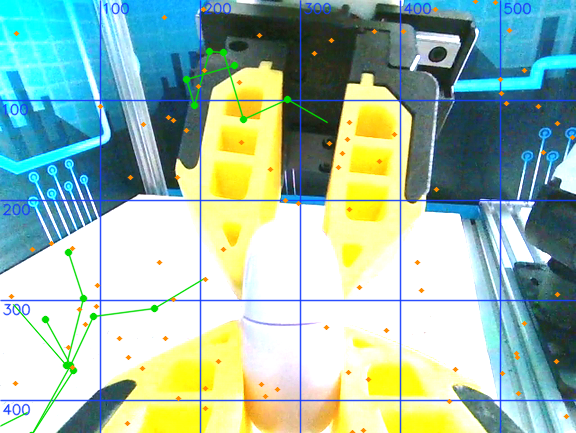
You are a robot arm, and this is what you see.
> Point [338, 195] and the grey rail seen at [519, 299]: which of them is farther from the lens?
The grey rail seen at [519, 299]
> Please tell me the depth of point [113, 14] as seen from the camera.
70.5 cm
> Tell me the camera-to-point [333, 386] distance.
6.3 cm
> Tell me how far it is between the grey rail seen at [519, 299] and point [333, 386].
43.8 cm
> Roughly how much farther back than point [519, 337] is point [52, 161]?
27.2 cm
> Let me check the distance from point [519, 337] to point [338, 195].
38.5 cm
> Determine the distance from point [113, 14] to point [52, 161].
32.4 cm
